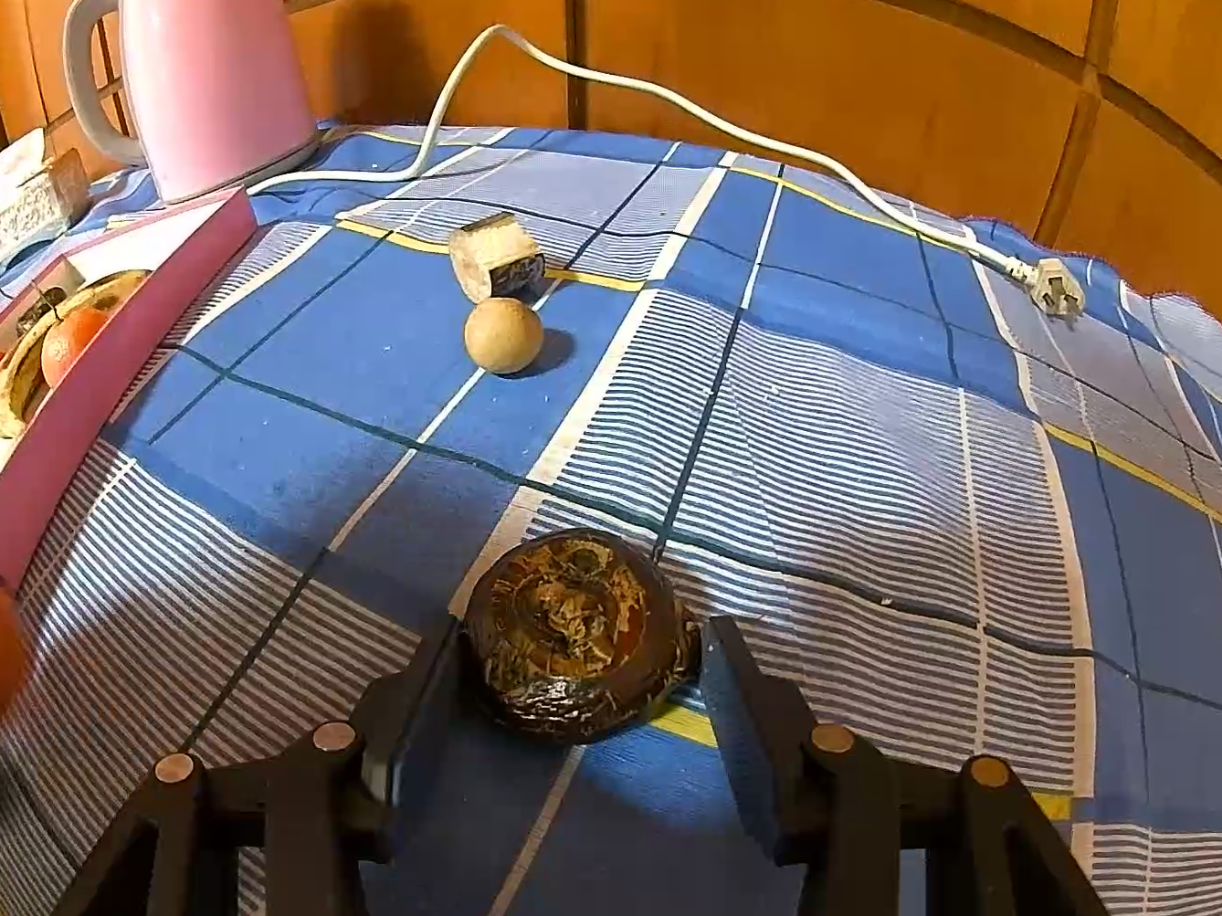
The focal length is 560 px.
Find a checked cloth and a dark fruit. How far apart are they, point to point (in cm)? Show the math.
Checked cloth: pixel (869, 427), depth ≈ 16.7 cm
Dark fruit: pixel (581, 635), depth ≈ 9.9 cm
Offset across the image ≈ 10.5 cm
Depth offset = 16.7 - 9.9 = 6.8 cm
Distance = sqrt(offset across the image^2 + depth offset^2) = sqrt(10.5^2 + 6.8^2) = 12.5 cm
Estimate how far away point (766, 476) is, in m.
0.154
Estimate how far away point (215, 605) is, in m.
0.122
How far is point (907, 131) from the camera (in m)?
0.292
